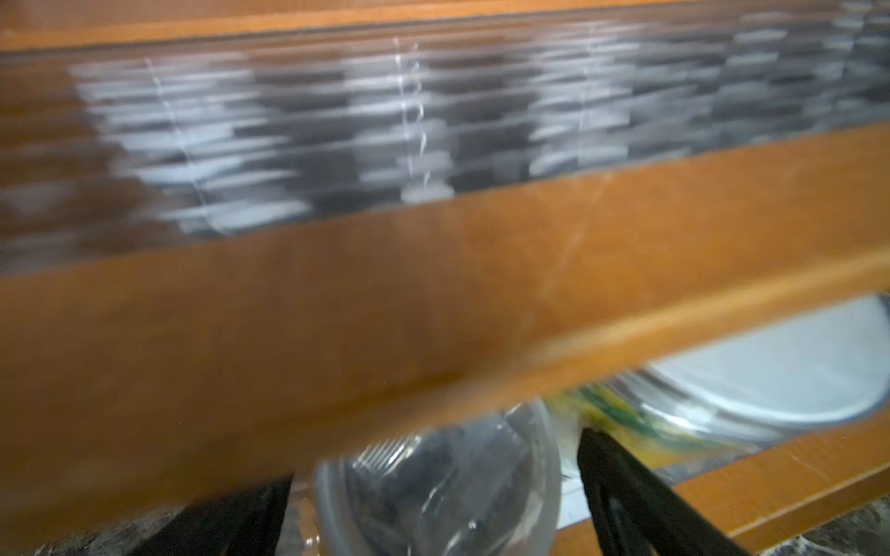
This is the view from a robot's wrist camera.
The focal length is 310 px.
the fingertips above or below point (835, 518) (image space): above
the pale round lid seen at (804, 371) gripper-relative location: 76 mm to the right / 41 mm up / 14 mm back
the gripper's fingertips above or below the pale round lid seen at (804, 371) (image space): below
